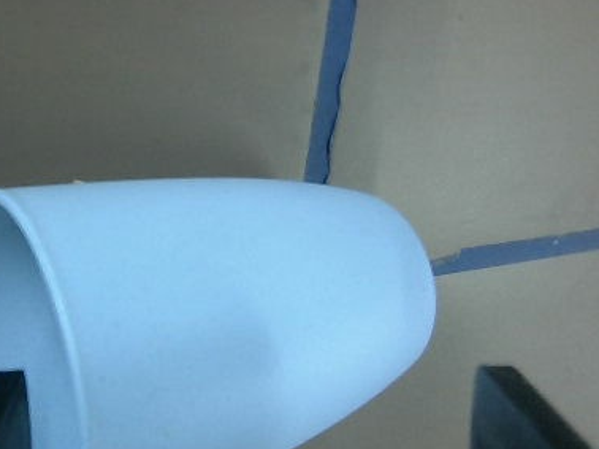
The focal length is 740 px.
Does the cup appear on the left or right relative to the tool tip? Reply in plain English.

To line up with the cup, the gripper must shift left.

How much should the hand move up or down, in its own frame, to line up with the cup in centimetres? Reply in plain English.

The TCP, moving up or down in the tool frame to center on the cup, needs to go 1.9 cm up.

